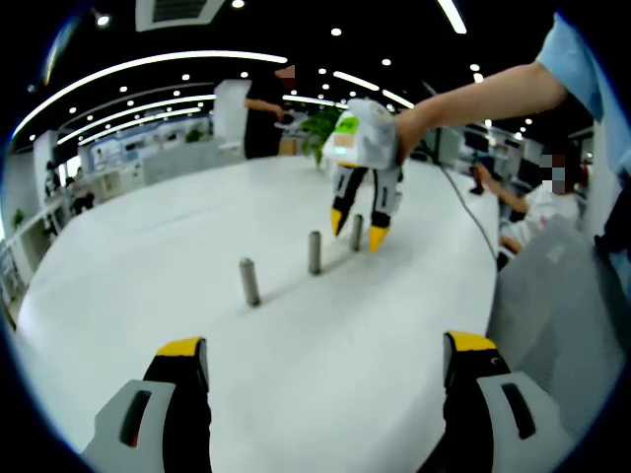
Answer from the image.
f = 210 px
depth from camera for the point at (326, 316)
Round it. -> 21 cm.
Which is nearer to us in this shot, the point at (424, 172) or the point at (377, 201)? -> The point at (377, 201).
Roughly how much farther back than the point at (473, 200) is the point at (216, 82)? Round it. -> 285 cm.
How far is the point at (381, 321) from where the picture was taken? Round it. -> 20 cm.
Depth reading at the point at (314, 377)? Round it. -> 15 cm.
